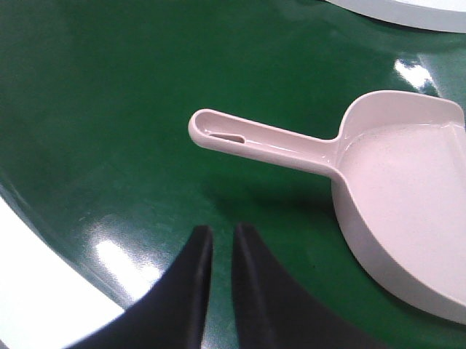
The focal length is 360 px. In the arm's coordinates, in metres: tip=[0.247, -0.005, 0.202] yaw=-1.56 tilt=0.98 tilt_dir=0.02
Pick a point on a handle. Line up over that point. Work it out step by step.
Handle: at (219, 131)
Where the gripper would land: (223, 336)
Error right in the image ≈ -0.002 m
Error up in the image ≈ 0.129 m
Image right, in the arm's axes = (cos(yaw), sin(yaw)) = (cos(-1.56), sin(-1.56)) = (0.011, -1.000)
Image up, in the arm's axes = (-sin(yaw), cos(yaw)) = (1.000, 0.011)
Move = error right × image right + error up × image up = -0.002 × (0.011, -1.000) + 0.129 × (1.000, 0.011) = (0.129, 0.003) m
Target = tip + move = (0.247, -0.005) + (0.129, 0.003) = (0.376, -0.002) m
Distance to move = √(0.129² + 0.003²) = 0.129 m
Lined up before moving (within 0.02 m)? 0.129 ≥ 0.02, so no
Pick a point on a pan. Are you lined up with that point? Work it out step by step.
Pan: at (394, 163)
Where the gripper would land: (223, 336)
Error right in the image ≈ 0.174 m
Error up in the image ≈ 0.157 m
Image right, in the arm's axes = (cos(yaw), sin(yaw)) = (cos(-1.56), sin(-1.56)) = (0.011, -1.000)
Image up, in the arm's axes = (-sin(yaw), cos(yaw)) = (1.000, 0.011)
Move = error right × image right + error up × image up = 0.174 × (0.011, -1.000) + 0.157 × (1.000, 0.011) = (0.159, -0.172) m
Target = tip + move = (0.247, -0.005) + (0.159, -0.172) = (0.406, -0.177) m
Distance to move = √(0.159² + (-0.172)²) = 0.234 m
Lined up (within 0.02 m)? 0.234 ≥ 0.02, so no
